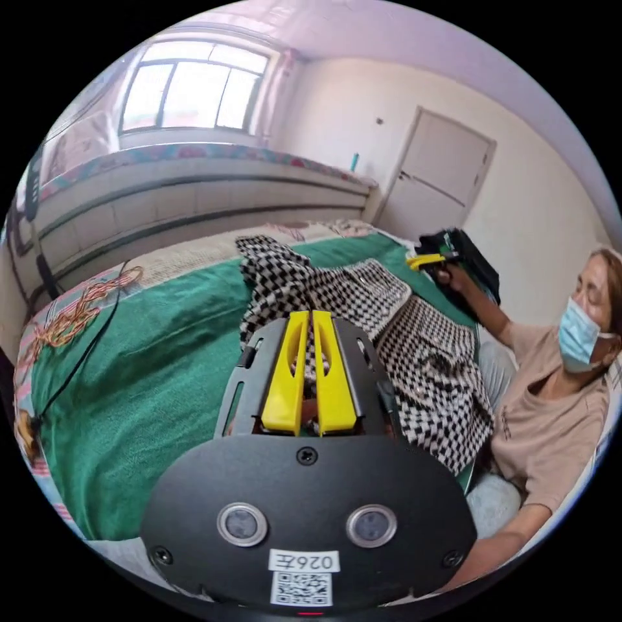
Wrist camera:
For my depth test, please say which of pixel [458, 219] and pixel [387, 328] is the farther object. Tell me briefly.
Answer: That's pixel [458, 219].
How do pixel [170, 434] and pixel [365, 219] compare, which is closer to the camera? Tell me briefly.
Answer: That would be pixel [170, 434].
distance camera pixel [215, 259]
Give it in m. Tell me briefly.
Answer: 0.52 m.
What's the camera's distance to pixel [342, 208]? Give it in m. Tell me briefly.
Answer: Maybe 2.20 m.
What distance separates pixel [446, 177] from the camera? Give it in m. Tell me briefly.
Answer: Roughly 1.69 m from the viewpoint.
